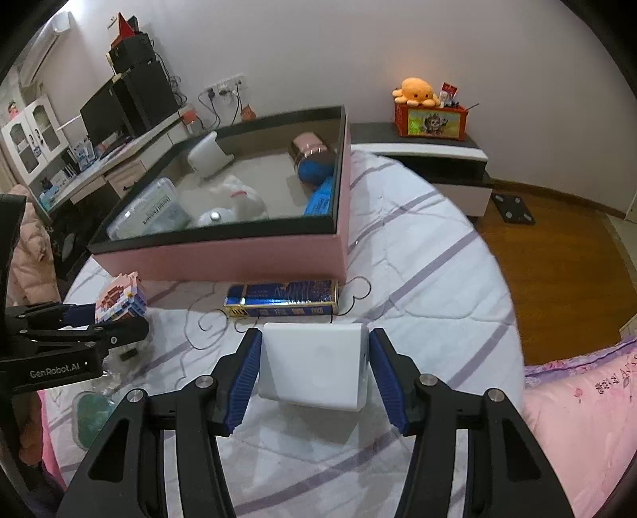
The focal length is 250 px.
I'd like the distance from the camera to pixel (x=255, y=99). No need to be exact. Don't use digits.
One hundred three centimetres.
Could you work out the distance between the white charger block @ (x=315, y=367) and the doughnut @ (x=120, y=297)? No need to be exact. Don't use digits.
Sixteen centimetres.
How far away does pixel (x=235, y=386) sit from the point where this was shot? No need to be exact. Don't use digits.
Seven centimetres.
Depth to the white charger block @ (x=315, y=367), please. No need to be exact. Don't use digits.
Ten centimetres.
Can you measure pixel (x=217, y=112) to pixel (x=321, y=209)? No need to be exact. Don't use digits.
One hundred thirty-four centimetres.
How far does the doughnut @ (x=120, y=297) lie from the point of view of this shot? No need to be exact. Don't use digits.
Fourteen centimetres.
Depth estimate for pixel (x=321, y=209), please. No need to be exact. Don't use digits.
Twenty centimetres.
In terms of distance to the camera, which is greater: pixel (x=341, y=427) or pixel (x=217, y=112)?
Pixel (x=217, y=112).
